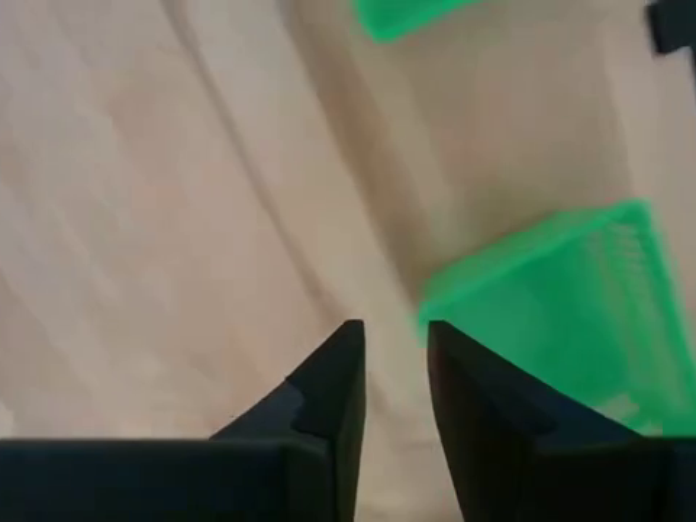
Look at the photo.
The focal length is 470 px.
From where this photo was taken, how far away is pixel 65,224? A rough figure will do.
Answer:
Around 24 centimeters.
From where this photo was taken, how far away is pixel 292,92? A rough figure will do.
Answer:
Around 24 centimeters.
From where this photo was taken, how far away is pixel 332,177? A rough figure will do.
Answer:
Around 25 centimeters.
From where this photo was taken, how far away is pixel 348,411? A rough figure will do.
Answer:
Around 7 centimeters.
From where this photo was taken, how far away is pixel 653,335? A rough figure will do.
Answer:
Around 29 centimeters.
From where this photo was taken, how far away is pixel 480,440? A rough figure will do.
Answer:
Around 7 centimeters.
